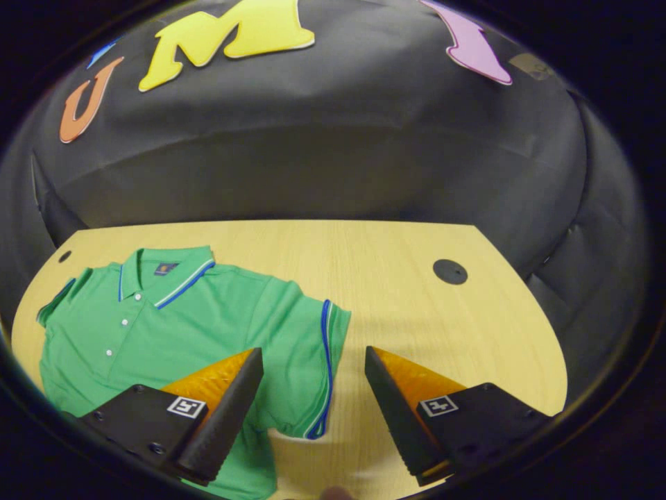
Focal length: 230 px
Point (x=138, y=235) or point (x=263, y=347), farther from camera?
Point (x=138, y=235).
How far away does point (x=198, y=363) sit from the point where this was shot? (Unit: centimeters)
14.8cm.
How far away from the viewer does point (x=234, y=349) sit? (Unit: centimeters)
17.1cm.
